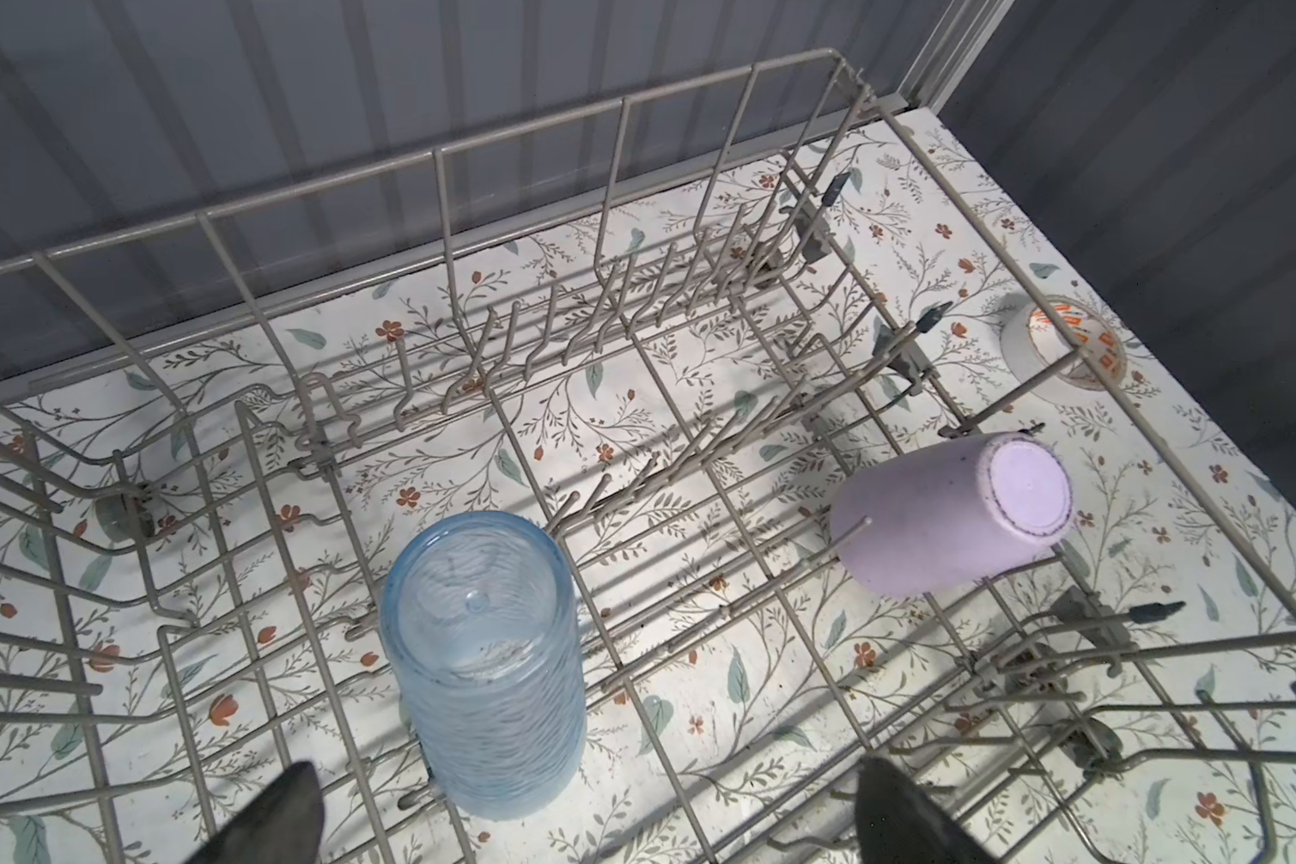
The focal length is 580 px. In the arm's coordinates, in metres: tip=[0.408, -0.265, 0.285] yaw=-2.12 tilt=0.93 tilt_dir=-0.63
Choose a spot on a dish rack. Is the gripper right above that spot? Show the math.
Dish rack: at (206, 529)
Going straight down, the gripper lands at: (541, 782)
Offset right in the picture ≈ -0.212 m
Offset up in the picture ≈ 0.133 m
Picture right, in the arm's axes = (cos(yaw), sin(yaw)) = (cos(-2.12), sin(-2.12)) = (-0.522, -0.853)
Picture up, in the arm's axes = (-sin(yaw), cos(yaw)) = (0.853, -0.522)
Move = offset right × picture right + offset up × picture up = -0.212 × (-0.522, -0.853) + 0.133 × (0.853, -0.522) = (0.224, 0.111) m
New position = tip + move = (0.408, -0.265) + (0.224, 0.111) = (0.632, -0.154) m
Distance to move = √(0.224² + 0.111²) = 0.250 m
Lined up (within 0.02 m)? 0.250 ≥ 0.02, so no
